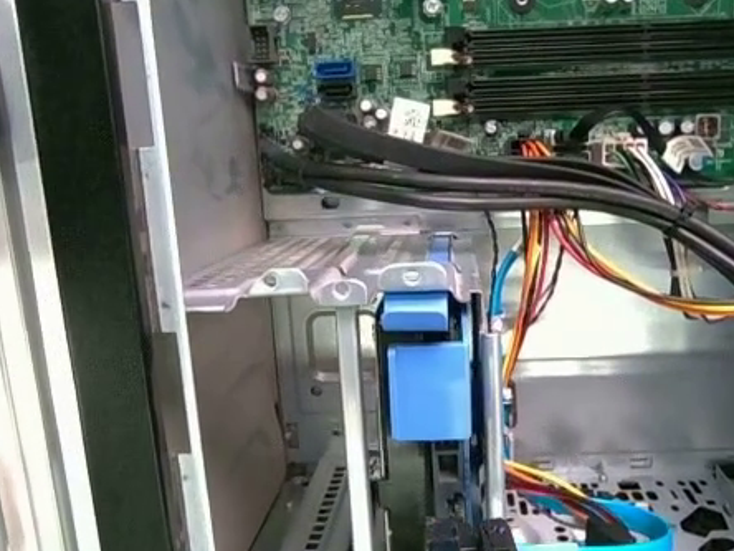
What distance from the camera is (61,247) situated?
0.519 feet

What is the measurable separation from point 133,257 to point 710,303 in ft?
0.593

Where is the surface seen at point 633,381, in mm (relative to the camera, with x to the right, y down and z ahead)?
(136, 54, 321)

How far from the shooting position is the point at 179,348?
0.546 feet

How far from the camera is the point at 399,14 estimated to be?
288mm

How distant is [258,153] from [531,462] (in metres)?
0.207

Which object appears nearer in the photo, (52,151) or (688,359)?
(52,151)

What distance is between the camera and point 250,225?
0.300m

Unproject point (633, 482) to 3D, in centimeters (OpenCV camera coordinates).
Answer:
(13.6, 10.5, 31.8)

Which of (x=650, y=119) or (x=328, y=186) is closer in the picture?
(x=328, y=186)

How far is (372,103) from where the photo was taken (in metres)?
0.292

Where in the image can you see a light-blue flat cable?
(610,545)

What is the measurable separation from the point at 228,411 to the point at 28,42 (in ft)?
0.502

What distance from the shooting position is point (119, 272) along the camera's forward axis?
0.518ft

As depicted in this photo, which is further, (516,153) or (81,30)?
(516,153)

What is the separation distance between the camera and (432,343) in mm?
169

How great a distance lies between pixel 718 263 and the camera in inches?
8.85

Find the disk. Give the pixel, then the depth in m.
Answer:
(425, 373), 0.169 m

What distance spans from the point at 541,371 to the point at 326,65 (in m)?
0.180
